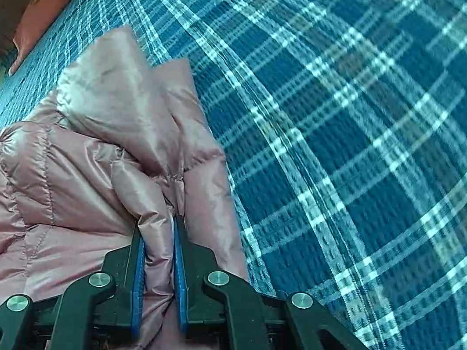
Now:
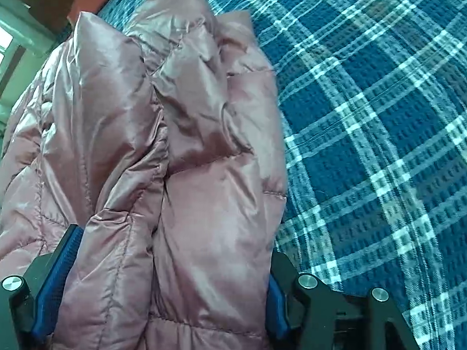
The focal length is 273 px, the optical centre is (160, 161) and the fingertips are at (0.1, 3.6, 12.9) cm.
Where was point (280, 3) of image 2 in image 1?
[232, 49]
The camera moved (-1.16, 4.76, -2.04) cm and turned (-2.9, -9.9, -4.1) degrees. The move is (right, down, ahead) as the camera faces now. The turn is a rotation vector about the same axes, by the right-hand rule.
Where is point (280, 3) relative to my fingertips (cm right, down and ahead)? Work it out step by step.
In image 1: (232, 49)
Lens distortion: too large to triangulate
Estimated depth ~ 16.8 cm
Right of the camera ~ 9.1 cm
Down from the camera ~ -12.0 cm
From the fingertips = (right, down, depth) - fingertips = (9.1, -12.0, 16.8) - (0.1, 3.6, 12.9) = (9.0, -15.6, 3.9) cm
Would closing now pinch that exact spot? no
